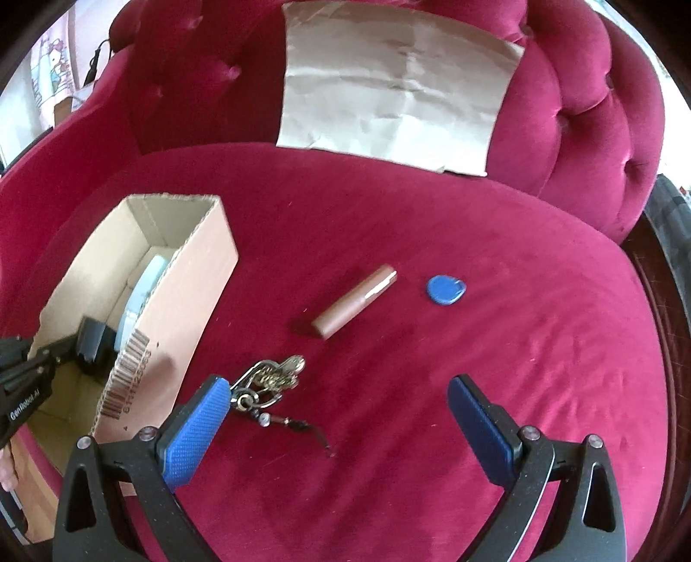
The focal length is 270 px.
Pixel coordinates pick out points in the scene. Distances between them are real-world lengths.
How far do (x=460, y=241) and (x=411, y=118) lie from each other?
0.203 m

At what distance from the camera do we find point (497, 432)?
67 millimetres

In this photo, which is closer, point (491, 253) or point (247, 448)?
point (247, 448)

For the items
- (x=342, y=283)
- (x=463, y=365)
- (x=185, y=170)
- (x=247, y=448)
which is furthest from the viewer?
(x=185, y=170)

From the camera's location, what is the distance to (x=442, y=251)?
0.765 ft

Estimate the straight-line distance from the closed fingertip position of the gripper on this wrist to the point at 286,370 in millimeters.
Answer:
54

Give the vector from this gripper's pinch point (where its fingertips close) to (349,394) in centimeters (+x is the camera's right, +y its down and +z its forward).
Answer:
(0.4, 2.6, 3.8)

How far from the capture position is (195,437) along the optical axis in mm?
74

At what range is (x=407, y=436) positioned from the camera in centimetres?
15.2

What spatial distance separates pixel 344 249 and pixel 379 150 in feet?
0.645

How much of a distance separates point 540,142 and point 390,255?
32.7 cm

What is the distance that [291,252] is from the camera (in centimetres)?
22.8

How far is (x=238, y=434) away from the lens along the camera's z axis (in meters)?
0.149

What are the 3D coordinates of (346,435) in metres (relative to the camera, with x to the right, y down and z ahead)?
(0.003, 0.086, 0.153)

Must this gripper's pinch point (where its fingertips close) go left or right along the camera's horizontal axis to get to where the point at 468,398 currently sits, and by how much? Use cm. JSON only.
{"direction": "right", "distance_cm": 4.7}

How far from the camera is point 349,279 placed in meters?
0.214

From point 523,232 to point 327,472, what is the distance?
0.315 metres

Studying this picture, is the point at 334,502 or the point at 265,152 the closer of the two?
the point at 334,502

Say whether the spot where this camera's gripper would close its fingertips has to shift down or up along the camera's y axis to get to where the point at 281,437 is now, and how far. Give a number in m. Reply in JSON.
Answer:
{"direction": "down", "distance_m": 0.051}

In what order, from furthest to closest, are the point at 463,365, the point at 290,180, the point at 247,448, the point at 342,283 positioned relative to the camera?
the point at 290,180 > the point at 342,283 > the point at 463,365 > the point at 247,448

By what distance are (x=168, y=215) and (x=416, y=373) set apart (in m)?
0.236

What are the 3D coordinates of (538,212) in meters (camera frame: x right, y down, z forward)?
(0.278, -0.123, 0.285)

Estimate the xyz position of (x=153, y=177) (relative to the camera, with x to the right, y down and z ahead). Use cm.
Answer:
(-30.6, -20.1, 32.0)

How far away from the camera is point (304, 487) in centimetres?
13.4

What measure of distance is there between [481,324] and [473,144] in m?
0.273

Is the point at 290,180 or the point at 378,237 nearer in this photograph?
the point at 378,237

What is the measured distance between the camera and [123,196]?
0.295 meters
